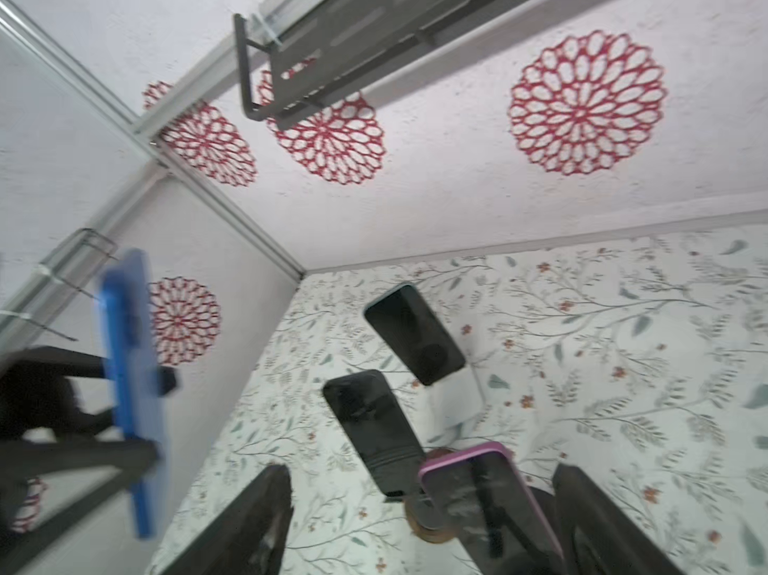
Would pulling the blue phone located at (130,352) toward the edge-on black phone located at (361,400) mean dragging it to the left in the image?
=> No.
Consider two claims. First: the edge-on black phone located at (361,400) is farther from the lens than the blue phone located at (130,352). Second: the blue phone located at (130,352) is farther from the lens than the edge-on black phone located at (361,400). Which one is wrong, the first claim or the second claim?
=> The second claim.
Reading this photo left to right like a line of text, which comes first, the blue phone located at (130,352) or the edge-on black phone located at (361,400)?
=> The blue phone.
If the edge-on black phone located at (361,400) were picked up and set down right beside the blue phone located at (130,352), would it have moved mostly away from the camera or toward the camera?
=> Toward the camera.
